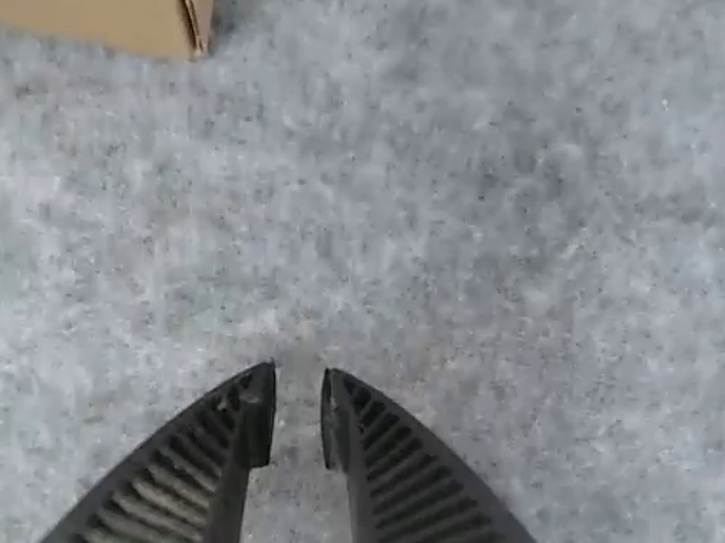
distance camera to point (626, 92) (millimetres): 153
point (626, 92) to point (381, 219) straight line (millimetres): 65
distance camera to point (314, 413) (millimetres): 137
